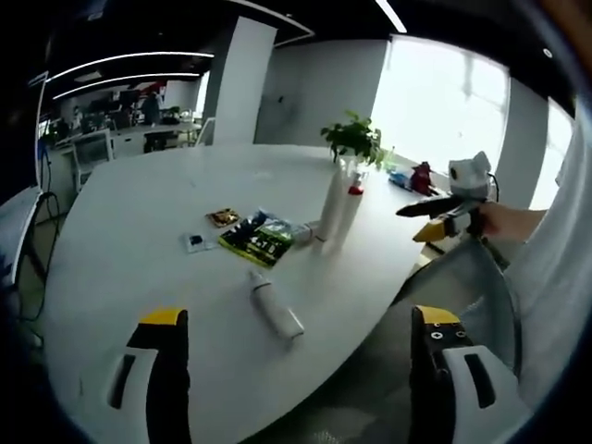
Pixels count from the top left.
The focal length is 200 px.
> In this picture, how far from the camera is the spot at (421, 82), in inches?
65.7 inches.
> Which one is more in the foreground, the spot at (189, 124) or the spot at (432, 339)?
The spot at (432, 339).
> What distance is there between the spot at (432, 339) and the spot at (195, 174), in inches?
28.9 inches.
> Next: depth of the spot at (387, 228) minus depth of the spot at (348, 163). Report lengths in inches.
9.3 inches.
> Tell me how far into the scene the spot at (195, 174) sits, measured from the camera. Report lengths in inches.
24.1 inches.
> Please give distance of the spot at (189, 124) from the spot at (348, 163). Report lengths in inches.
117.9 inches.
